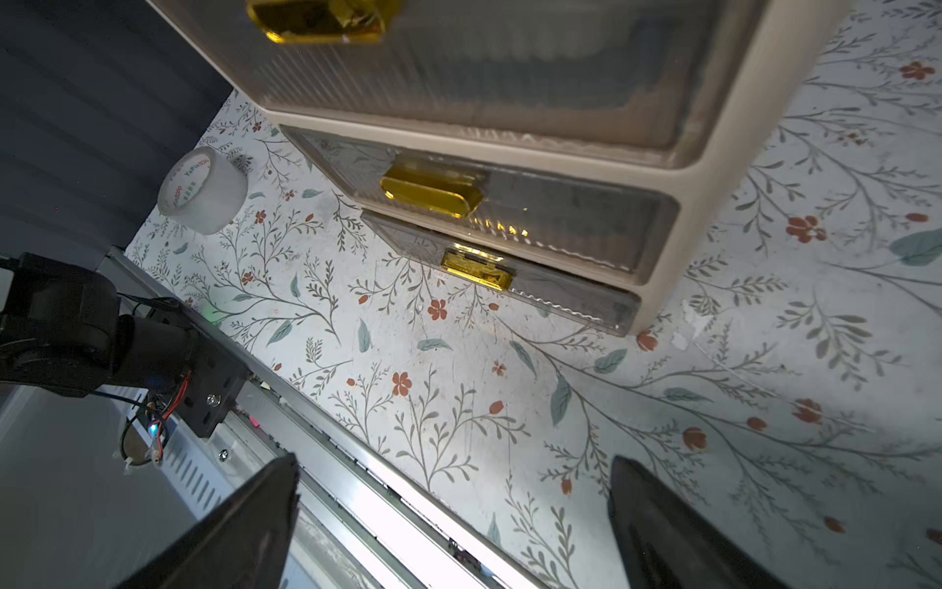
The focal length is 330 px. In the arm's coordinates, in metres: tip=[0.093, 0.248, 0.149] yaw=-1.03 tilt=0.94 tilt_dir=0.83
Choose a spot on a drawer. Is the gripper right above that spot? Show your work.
Drawer: at (603, 307)
Going straight down, the gripper lands at: (537, 461)
Offset right in the picture ≈ 0.053 m
Offset up in the picture ≈ 0.079 m
Picture right, in the arm's axes = (cos(yaw), sin(yaw)) = (cos(-1.03), sin(-1.03)) = (0.515, -0.857)
Picture up, in the arm's axes = (-sin(yaw), cos(yaw)) = (0.857, 0.515)
Move = offset right × picture right + offset up × picture up = 0.053 × (0.515, -0.857) + 0.079 × (0.857, 0.515) = (0.095, -0.005) m
Goal = tip + move = (0.093, 0.248) + (0.095, -0.005) = (0.188, 0.243) m
Distance to move = √(0.095² + (-0.005)²) = 0.095 m
Lined up (within 0.02 m)? 0.095 ≥ 0.02, so no
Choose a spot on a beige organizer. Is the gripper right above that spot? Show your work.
Beige organizer: at (557, 131)
Going straight down, the gripper lands at: (537, 461)
Offset right in the picture ≈ 0.040 m
Offset up in the picture ≈ 0.098 m
Picture right, in the arm's axes = (cos(yaw), sin(yaw)) = (cos(-1.03), sin(-1.03)) = (0.515, -0.857)
Picture up, in the arm's axes = (-sin(yaw), cos(yaw)) = (0.857, 0.515)
Move = offset right × picture right + offset up × picture up = 0.040 × (0.515, -0.857) + 0.098 × (0.857, 0.515) = (0.105, 0.016) m
Goal = tip + move = (0.093, 0.248) + (0.105, 0.016) = (0.198, 0.264) m
Distance to move = √(0.105² + 0.016²) = 0.106 m
Lined up (within 0.02 m)? 0.106 ≥ 0.02, so no
